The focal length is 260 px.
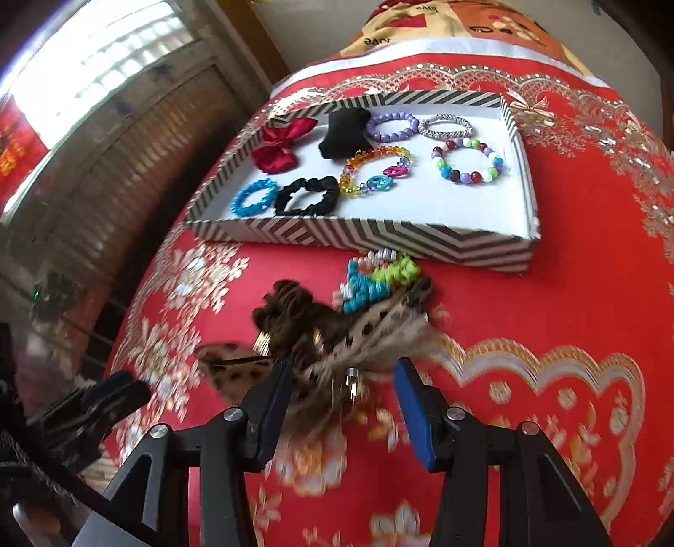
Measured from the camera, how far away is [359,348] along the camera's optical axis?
0.138m

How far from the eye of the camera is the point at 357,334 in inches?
5.51

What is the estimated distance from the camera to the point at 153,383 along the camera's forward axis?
0.695 feet

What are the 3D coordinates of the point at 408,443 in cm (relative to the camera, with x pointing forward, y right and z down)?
(11.9, 3.7, 7.7)

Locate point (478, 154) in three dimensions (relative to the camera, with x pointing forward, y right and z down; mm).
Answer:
(191, 130, -135)

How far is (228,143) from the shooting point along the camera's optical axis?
560 mm

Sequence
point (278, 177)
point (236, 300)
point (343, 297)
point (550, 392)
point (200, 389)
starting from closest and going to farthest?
point (550, 392) → point (343, 297) → point (200, 389) → point (236, 300) → point (278, 177)

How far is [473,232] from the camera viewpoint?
11.9cm

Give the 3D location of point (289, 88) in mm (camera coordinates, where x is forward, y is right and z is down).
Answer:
(391, -100, -427)

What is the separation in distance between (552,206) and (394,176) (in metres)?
0.140

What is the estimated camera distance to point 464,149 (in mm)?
200

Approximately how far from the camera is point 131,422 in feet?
0.662

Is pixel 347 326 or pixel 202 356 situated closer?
pixel 202 356

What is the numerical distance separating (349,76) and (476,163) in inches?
12.73

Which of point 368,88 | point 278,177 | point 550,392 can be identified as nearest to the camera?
point 550,392

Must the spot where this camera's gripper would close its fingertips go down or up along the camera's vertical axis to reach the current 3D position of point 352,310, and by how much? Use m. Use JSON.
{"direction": "up", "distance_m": 0.030}

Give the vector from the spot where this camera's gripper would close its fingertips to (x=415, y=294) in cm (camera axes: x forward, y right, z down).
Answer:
(1.6, 4.3, -3.9)

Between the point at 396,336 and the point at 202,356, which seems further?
the point at 396,336

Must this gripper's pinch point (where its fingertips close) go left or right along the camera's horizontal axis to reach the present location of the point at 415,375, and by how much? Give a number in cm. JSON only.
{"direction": "right", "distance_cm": 2.9}

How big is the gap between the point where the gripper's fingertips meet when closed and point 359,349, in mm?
16

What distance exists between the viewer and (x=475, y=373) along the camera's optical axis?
0.123 meters

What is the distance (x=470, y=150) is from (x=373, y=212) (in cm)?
12.3

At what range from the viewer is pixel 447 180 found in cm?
18.9

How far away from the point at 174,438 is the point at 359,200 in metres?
0.209

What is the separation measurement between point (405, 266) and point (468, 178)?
0.340 ft

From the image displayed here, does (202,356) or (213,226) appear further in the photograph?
(213,226)

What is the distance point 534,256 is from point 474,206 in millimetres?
60
